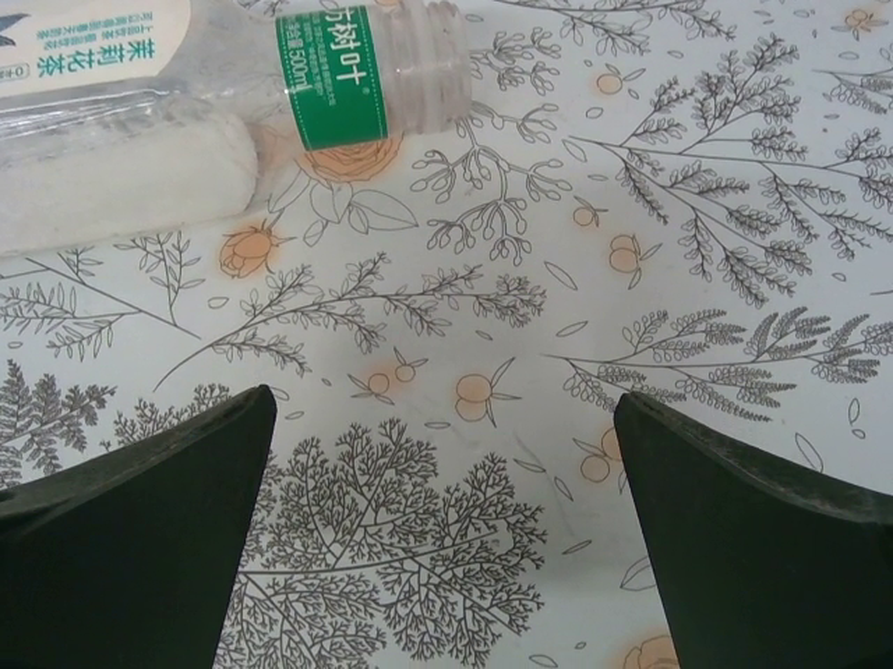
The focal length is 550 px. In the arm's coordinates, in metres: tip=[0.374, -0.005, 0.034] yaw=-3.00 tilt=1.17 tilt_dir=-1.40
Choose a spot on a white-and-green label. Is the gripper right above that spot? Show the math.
White-and-green label: pixel (327, 49)
Spot straight below the gripper: (449, 416)
Offset right in the picture ≈ -0.032 m
Offset up in the picture ≈ 0.099 m
Picture right, in the arm's axes = (cos(yaw), sin(yaw)) = (cos(-3.00), sin(-3.00)) = (-0.990, -0.141)
Picture up, in the arm's axes = (-sin(yaw), cos(yaw)) = (0.141, -0.990)
Move = offset right · picture right + offset up · picture up = -0.032 · (-0.990, -0.141) + 0.099 · (0.141, -0.990) = (0.046, -0.093) m
New position = tip + move = (0.374, -0.005) + (0.046, -0.093) = (0.420, -0.098) m
Length of the move = √(0.046² + (-0.093)²) = 0.104 m
Lined up (within 0.02 m)? 0.104 ≥ 0.02, so no
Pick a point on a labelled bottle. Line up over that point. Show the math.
Labelled bottle: pixel (137, 103)
Spot straight below the gripper: (449, 416)
Offset right in the picture ≈ -0.078 m
Offset up in the picture ≈ 0.074 m
Picture right, in the arm's axes = (cos(yaw), sin(yaw)) = (cos(-3.00), sin(-3.00)) = (-0.990, -0.141)
Picture up, in the arm's axes = (-sin(yaw), cos(yaw)) = (0.141, -0.990)
Move = offset right · picture right + offset up · picture up = -0.078 · (-0.990, -0.141) + 0.074 · (0.141, -0.990) = (0.088, -0.062) m
New position = tip + move = (0.374, -0.005) + (0.088, -0.062) = (0.462, -0.067) m
Length of the move = √(0.088² + (-0.062)²) = 0.108 m
Lined up before the move (within 0.02 m)? 0.108 ≥ 0.02, so no
